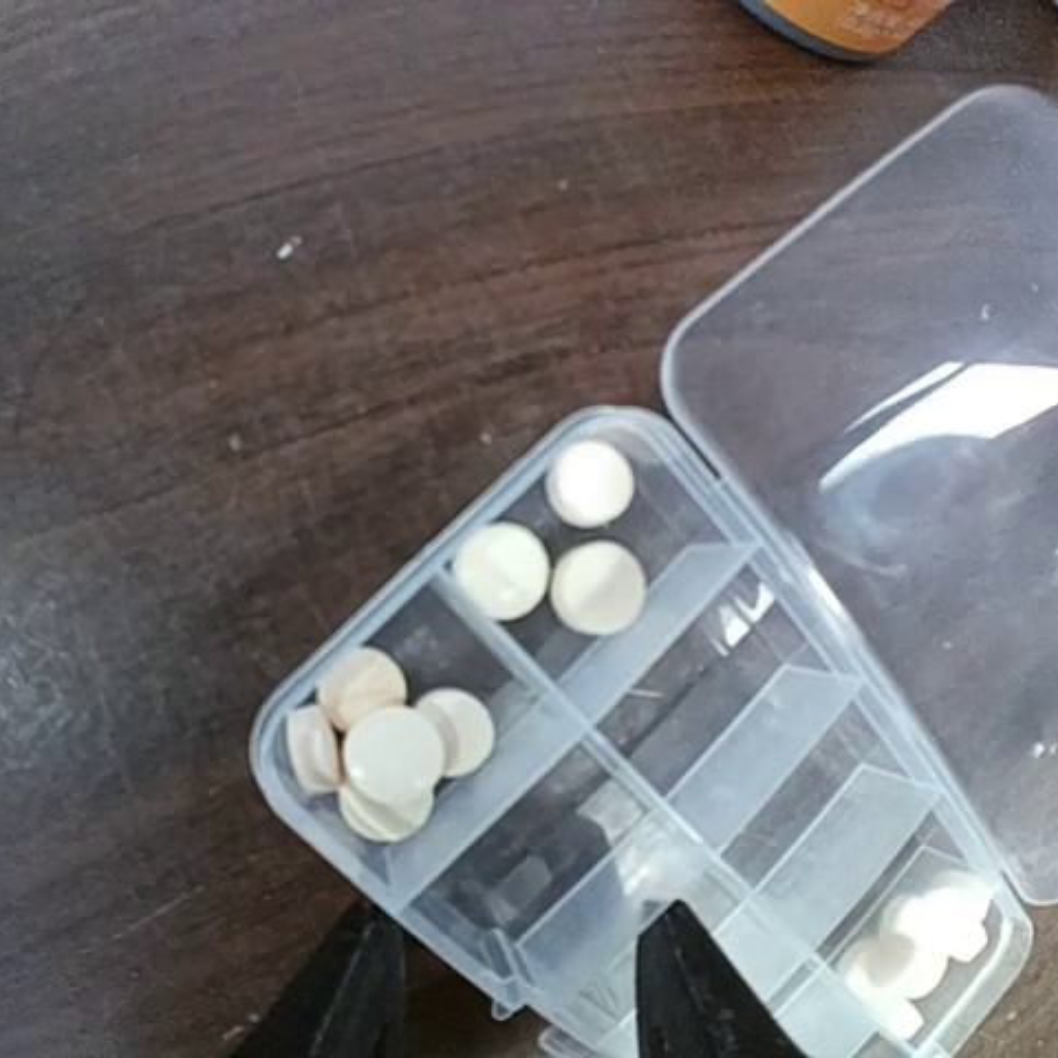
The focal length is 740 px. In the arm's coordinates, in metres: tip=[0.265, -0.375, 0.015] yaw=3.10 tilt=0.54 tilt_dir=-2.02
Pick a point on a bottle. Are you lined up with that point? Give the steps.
Bottle: at (856, 31)
Where the gripper would land: (519, 936)
Error right in the picture ≈ 0.063 m
Error up in the picture ≈ 0.153 m
Picture right, in the arm's axes = (cos(yaw), sin(yaw)) = (cos(3.10), sin(3.10)) = (-0.999, 0.042)
Picture up, in the arm's axes = (-sin(yaw), cos(yaw)) = (-0.042, -0.999)
Move = error right * picture right + error up * picture up = 0.063 * (-0.999, 0.042) + 0.153 * (-0.042, -0.999) = (-0.069, -0.150) m
Goal = tip + move = (0.265, -0.375) + (-0.069, -0.150) = (0.196, -0.525) m
Length of the move = sqrt((-0.069)^2 + (-0.150)^2) = 0.165 m
Lined up (within 0.02 m)? 0.165 >= 0.02, so no
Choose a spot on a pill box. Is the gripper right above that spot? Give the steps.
Pill box: at (911, 530)
Where the gripper would land: (519, 936)
Error right in the picture ≈ 0.072 m
Error up in the picture ≈ 0.058 m
Picture right, in the arm's axes = (cos(yaw), sin(yaw)) = (cos(3.10), sin(3.10)) = (-0.999, 0.042)
Picture up, in the arm's axes = (-sin(yaw), cos(yaw)) = (-0.042, -0.999)
Move = error right * picture right + error up * picture up = 0.072 * (-0.999, 0.042) + 0.058 * (-0.042, -0.999) = (-0.074, -0.055) m
Goal = tip + move = (0.265, -0.375) + (-0.074, -0.055) = (0.191, -0.430) m
Length of the move = sqrt((-0.074)^2 + (-0.055)^2) = 0.092 m
Lined up (within 0.02 m)? 0.092 >= 0.02, so no
